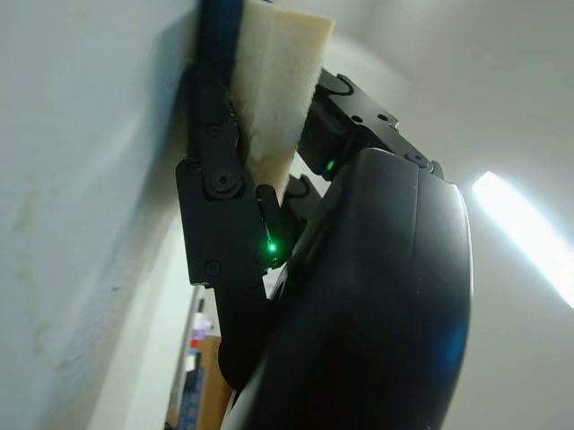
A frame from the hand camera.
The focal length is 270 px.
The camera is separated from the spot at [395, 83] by 3.57 metres.
